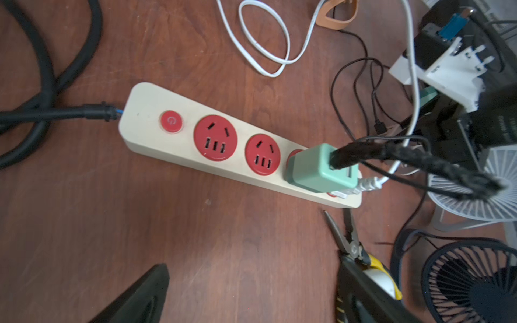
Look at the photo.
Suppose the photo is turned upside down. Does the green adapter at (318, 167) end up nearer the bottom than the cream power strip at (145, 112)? No.
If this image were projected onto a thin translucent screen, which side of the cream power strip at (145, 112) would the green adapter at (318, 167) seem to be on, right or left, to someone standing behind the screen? Left.
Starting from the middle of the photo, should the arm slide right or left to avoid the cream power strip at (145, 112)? Right.
